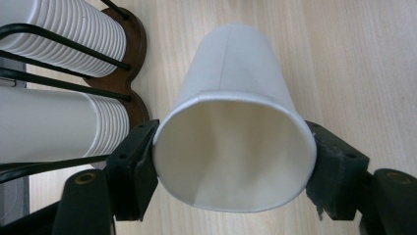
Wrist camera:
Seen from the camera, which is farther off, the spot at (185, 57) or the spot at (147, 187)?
the spot at (185, 57)
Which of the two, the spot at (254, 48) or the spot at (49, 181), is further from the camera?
the spot at (49, 181)
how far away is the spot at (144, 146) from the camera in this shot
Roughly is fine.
8 cm
